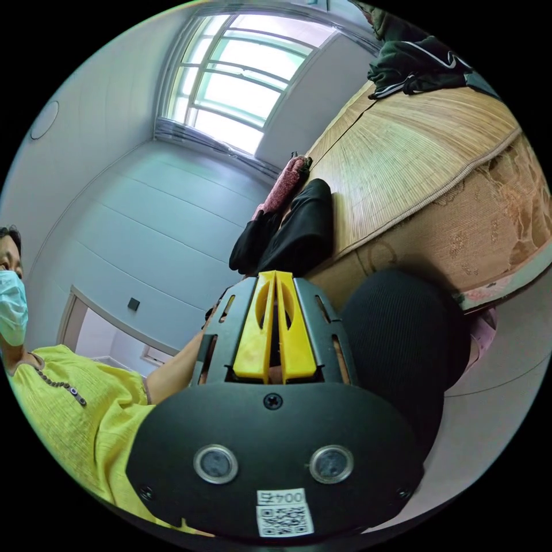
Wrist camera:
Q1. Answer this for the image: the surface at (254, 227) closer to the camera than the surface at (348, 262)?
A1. No

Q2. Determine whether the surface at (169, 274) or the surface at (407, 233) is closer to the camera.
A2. surface at (407, 233)

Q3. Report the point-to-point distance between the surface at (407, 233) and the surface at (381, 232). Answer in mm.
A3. 40

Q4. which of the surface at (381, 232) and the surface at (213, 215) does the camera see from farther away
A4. surface at (213, 215)

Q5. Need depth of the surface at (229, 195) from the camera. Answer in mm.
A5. 1991

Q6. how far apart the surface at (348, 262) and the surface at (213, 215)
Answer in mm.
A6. 1946

